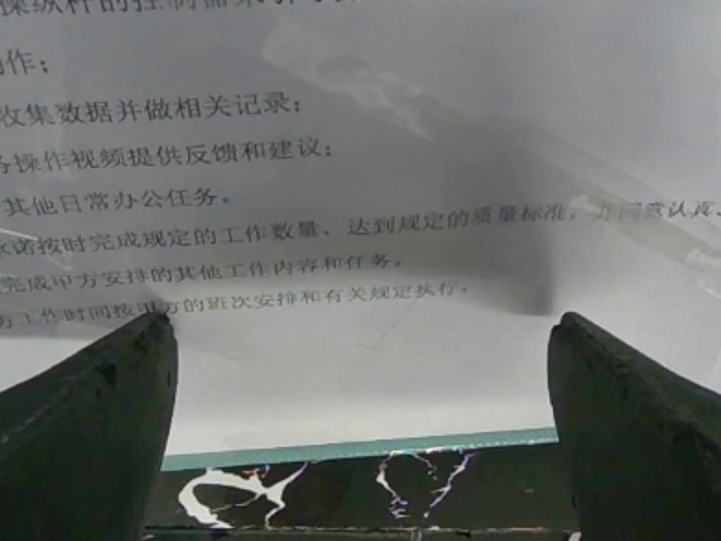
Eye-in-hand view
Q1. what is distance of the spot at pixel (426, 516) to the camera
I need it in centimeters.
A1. 21.9cm.

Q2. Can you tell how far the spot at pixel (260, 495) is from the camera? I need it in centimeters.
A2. 20.2cm.

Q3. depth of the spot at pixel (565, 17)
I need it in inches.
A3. 4.3in.

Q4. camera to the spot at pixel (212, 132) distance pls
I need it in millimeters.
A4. 118mm.

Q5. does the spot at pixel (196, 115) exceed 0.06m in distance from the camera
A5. Yes.

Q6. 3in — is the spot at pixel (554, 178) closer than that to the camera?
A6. No.

